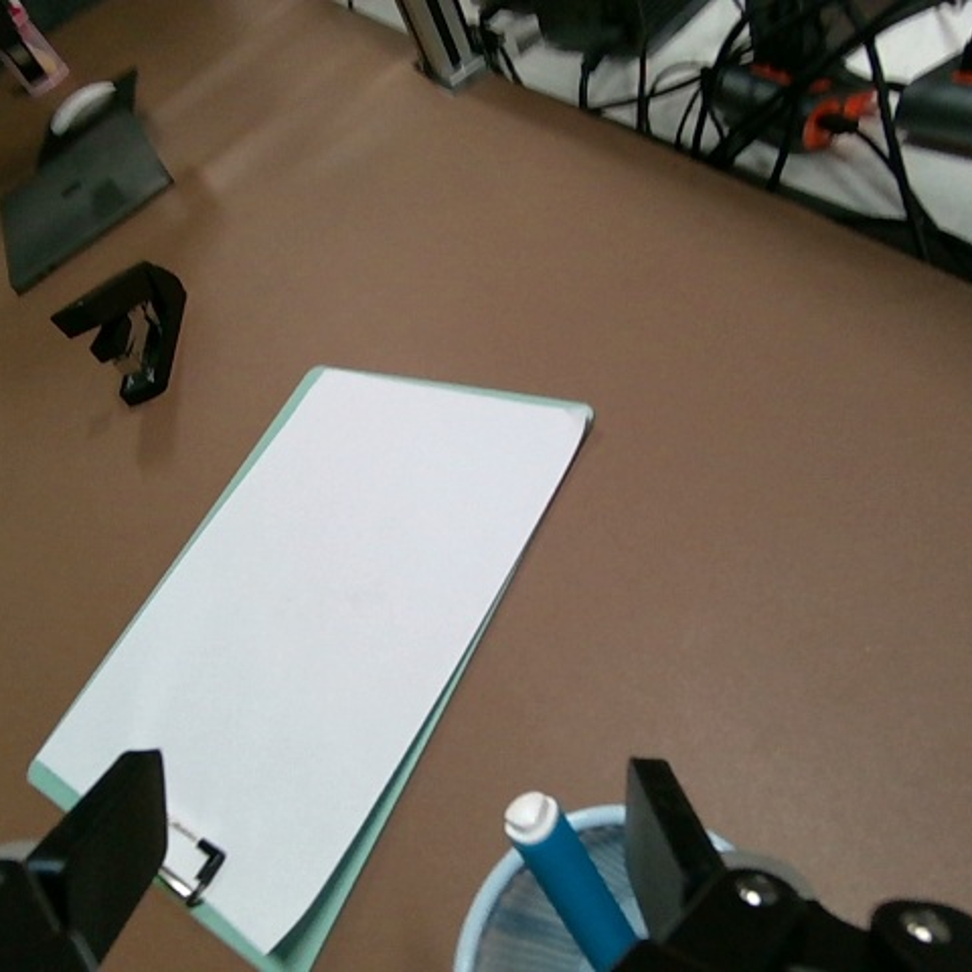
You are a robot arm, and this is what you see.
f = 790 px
To get my fingers lined up with the blue marker @ (582, 896), which way and how far do I move sideways? No need to be exact.
Answer:
Right 0.04 m
Give the up/down error between the gripper's forward axis and the blue marker @ (582, 896), measured in the wrist camera view. No need to be exact.
Answer:
Down 0.04 m
Along the approach direction, how far must the gripper still advance to reach the blue marker @ (582, 896)? No need to be exact.
Answer:
0.02 m
